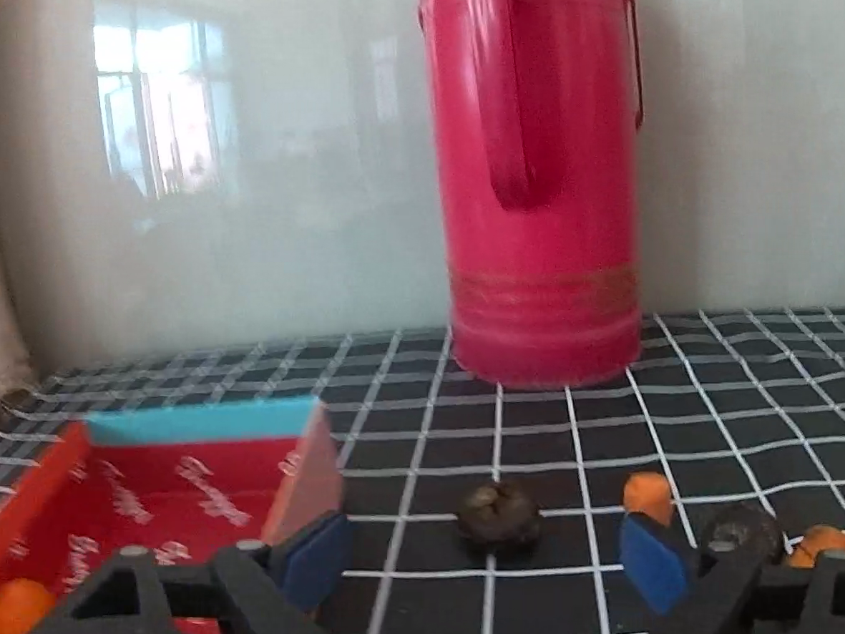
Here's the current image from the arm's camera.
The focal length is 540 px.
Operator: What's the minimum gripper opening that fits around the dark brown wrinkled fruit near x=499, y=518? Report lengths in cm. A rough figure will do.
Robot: 4 cm
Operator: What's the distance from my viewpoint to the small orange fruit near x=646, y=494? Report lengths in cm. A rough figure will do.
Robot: 23 cm
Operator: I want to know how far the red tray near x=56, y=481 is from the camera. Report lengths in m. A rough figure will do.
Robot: 0.22 m
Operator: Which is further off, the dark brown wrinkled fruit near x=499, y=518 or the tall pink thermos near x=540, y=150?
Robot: The tall pink thermos
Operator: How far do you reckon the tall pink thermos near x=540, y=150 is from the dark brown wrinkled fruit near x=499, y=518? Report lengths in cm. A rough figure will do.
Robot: 21 cm
